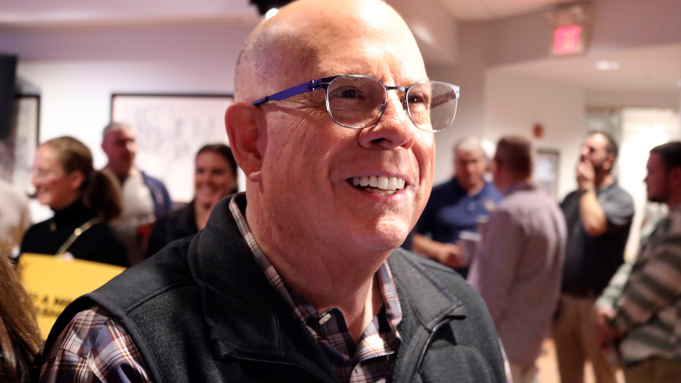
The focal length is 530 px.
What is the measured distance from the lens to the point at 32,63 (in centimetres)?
465

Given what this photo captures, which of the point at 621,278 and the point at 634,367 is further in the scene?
the point at 621,278

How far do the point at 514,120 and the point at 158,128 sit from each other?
417 cm

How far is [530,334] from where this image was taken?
9.43 ft

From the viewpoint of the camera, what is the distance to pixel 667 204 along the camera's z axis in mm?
2193

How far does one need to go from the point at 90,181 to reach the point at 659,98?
20.9 feet

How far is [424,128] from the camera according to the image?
1.02 m

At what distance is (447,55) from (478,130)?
941 millimetres

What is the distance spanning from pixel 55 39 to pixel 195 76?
1.39 metres

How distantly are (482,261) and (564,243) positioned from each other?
1.52 feet

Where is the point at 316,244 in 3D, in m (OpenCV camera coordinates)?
(-0.04, 0.09, 0.94)

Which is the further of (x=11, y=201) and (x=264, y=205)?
(x=11, y=201)

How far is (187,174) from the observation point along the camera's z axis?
436cm

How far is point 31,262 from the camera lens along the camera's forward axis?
1.71 meters

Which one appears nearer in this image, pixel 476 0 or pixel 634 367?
pixel 634 367

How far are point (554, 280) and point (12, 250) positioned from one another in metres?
2.57

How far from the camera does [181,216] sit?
8.22ft

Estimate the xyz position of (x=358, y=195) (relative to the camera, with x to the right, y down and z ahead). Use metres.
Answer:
(0.03, 0.01, 0.91)

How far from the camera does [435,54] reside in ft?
18.1

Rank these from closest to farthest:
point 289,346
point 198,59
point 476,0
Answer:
point 289,346
point 198,59
point 476,0

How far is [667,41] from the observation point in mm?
2457

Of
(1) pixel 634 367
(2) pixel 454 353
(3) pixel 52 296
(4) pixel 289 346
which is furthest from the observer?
(1) pixel 634 367

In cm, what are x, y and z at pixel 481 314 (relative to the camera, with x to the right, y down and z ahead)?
(32, 28, 119)
